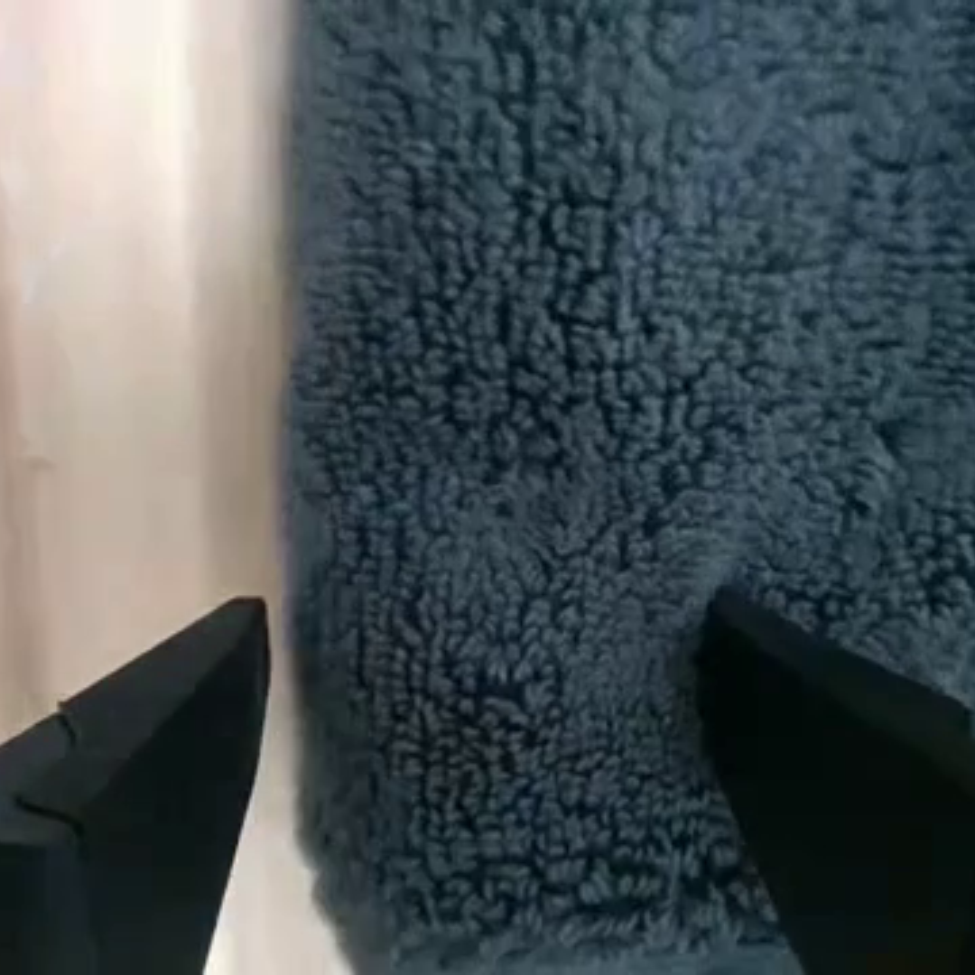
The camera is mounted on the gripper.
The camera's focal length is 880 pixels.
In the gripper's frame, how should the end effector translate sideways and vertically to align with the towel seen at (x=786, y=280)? right: 36 millimeters, then up: 42 millimeters
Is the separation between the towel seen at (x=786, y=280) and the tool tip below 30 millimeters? no
